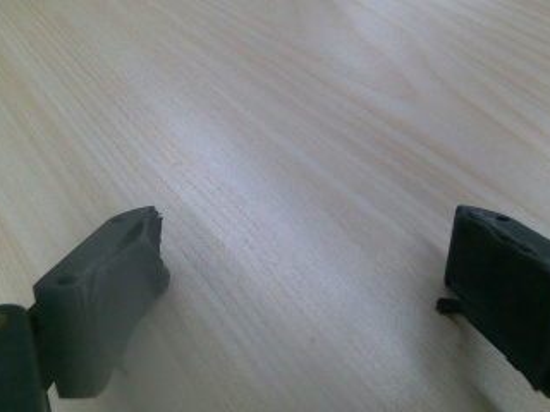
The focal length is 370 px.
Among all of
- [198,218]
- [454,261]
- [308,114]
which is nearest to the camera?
[454,261]

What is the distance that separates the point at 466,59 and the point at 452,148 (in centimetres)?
4.7

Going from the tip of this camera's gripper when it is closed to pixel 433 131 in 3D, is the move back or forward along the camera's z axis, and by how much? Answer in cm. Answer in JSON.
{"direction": "forward", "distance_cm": 1.9}

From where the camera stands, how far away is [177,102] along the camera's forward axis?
13.7 cm

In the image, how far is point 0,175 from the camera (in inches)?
4.72

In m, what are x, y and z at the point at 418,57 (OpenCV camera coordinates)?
(0.057, -0.059, 0.149)

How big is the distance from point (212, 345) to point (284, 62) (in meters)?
0.108

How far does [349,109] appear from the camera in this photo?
5.34 inches

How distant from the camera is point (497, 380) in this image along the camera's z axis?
0.306ft

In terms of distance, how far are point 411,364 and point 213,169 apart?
0.081 meters

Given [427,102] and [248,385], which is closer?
[248,385]

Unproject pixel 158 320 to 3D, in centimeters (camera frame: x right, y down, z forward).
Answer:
(-3.1, 3.1, 9.9)

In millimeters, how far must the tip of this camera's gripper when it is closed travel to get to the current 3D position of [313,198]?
11

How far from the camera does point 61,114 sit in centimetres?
13.3

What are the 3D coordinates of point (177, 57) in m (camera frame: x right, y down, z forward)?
(-0.039, -0.059, 0.148)

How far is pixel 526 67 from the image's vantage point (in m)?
0.146

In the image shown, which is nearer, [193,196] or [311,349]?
[311,349]

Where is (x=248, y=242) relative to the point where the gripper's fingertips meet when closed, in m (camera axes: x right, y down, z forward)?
(-0.015, 0.004, -0.002)

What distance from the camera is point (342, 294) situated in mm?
103

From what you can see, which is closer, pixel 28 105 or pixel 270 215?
pixel 270 215

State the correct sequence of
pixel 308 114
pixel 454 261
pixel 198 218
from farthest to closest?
1. pixel 308 114
2. pixel 198 218
3. pixel 454 261

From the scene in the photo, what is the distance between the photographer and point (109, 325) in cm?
6.8

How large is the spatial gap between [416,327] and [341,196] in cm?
4.3

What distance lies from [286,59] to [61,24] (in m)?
0.098

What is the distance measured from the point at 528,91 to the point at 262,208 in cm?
11.1

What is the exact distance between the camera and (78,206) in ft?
0.379

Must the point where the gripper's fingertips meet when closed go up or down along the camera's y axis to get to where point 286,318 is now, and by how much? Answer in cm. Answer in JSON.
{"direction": "down", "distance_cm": 2.4}
